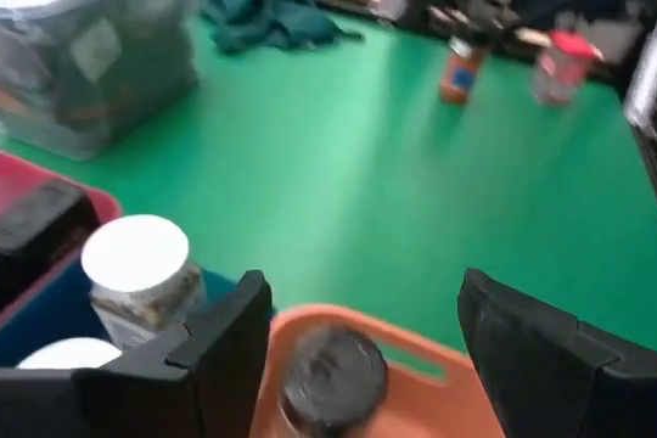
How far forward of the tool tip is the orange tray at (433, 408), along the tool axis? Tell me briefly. Estimated 8.2 centimeters.
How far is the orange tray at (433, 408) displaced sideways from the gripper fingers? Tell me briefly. Estimate: 5.2 centimeters to the right.
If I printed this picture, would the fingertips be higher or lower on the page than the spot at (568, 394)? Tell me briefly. In the picture, the fingertips appear higher than the spot at (568, 394).
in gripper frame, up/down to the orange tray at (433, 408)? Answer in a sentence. Jog 12.4 centimeters down.
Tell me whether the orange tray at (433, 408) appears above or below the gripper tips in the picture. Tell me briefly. The orange tray at (433, 408) appears below the gripper tips in the picture.
